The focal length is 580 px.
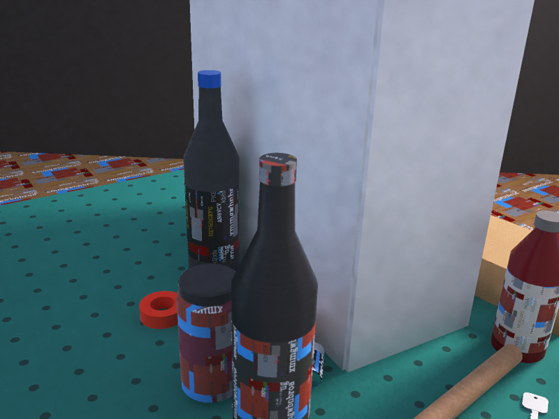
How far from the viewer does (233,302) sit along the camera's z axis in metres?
0.497

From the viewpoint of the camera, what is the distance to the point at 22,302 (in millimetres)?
787

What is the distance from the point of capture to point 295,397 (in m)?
0.521

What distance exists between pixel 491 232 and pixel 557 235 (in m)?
0.226

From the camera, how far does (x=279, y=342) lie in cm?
48.7

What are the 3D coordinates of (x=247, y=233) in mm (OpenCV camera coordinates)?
(-47, 35, 848)

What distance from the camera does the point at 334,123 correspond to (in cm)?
59.8

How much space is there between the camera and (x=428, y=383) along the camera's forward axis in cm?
66.4

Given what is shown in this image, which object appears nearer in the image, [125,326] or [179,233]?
[125,326]

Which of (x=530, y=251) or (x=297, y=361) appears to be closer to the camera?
(x=297, y=361)

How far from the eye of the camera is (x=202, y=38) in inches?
33.69

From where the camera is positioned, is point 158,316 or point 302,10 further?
point 158,316

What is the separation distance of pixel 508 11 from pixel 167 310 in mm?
527

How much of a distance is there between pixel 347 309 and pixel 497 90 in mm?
288

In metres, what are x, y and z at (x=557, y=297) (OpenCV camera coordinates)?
(0.321, 0.102, 0.667)

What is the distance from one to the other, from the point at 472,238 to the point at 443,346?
143 mm

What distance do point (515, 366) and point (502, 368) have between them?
35 millimetres

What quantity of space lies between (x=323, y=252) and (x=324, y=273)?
0.026m

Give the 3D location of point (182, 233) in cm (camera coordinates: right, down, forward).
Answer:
(-16.5, 4.1, 98.2)

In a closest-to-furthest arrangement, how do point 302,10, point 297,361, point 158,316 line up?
point 297,361, point 302,10, point 158,316

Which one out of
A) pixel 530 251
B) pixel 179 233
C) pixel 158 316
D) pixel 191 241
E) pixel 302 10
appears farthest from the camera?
pixel 179 233

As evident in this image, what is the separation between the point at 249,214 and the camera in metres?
0.831

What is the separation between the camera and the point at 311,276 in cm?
49.2
